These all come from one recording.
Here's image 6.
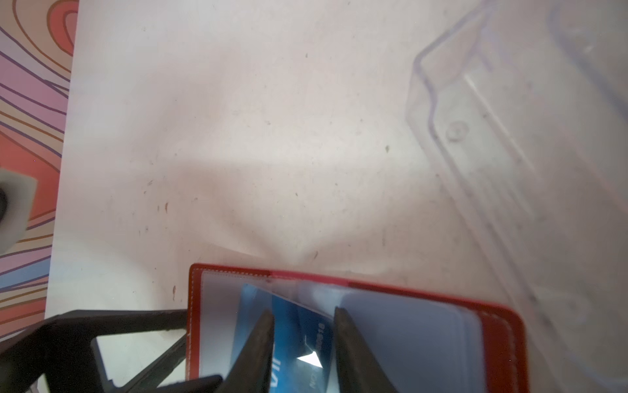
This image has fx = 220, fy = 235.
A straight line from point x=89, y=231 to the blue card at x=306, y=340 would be 0.30 m long.
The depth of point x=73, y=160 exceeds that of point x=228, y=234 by 0.17 m.
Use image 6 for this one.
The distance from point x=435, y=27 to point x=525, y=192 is 0.07 m.
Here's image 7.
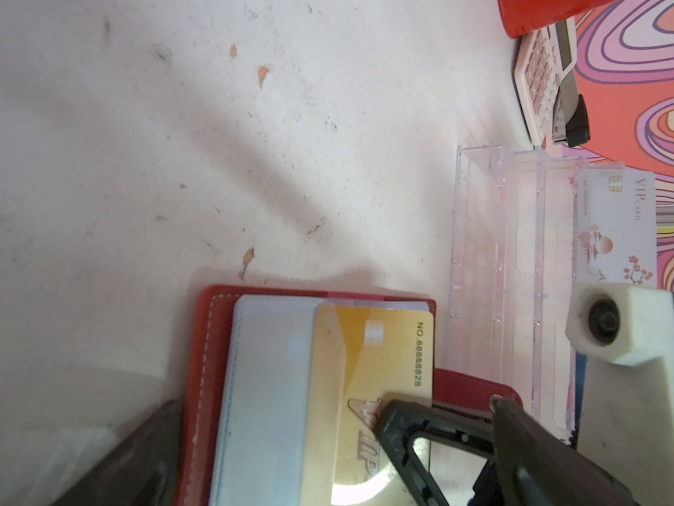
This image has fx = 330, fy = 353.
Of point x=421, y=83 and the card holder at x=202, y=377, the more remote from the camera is point x=421, y=83.
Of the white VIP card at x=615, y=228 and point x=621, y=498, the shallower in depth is point x=621, y=498.
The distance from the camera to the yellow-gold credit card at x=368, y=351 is 0.15 m.
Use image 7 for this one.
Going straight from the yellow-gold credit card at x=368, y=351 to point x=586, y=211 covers 0.23 m.
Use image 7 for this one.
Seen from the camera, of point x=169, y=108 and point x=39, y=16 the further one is point x=169, y=108.
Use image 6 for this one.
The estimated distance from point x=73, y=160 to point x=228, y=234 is 0.33 m.
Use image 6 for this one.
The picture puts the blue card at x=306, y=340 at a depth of 0.10 m.
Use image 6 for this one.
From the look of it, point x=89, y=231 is 0.26 m from the camera.
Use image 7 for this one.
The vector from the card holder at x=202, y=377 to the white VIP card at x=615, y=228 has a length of 0.31 m.
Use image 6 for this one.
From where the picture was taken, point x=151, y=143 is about 0.20 m away.
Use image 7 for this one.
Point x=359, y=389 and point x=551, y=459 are 0.08 m apart.
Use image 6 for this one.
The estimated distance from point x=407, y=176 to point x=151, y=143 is 0.21 m.
